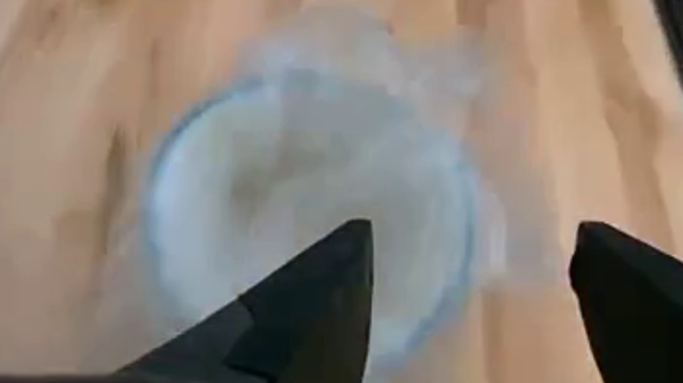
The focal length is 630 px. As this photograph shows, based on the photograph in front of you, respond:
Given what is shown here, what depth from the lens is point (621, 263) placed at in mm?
84

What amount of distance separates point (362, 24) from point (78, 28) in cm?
14.4

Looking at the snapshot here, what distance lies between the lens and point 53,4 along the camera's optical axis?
0.327m

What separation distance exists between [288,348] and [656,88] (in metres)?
0.362

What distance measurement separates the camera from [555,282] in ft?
0.922

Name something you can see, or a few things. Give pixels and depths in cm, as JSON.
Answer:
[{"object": "wrapped mug", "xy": [306, 205], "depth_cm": 28.5}]

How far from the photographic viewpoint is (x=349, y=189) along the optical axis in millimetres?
292

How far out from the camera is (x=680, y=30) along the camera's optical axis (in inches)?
15.52

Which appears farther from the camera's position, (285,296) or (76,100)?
(76,100)

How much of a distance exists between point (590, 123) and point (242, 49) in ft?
0.633

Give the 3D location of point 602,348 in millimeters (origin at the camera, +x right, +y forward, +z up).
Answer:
(39, 92, -24)

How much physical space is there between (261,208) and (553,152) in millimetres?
154

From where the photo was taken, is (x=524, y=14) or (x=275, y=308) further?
(x=524, y=14)

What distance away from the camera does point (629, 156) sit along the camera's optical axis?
32.7cm

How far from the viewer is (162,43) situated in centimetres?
32.4

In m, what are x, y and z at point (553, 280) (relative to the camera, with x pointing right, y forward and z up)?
(0.097, 0.282, -0.041)

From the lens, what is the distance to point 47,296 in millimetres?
252

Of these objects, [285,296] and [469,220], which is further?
[469,220]
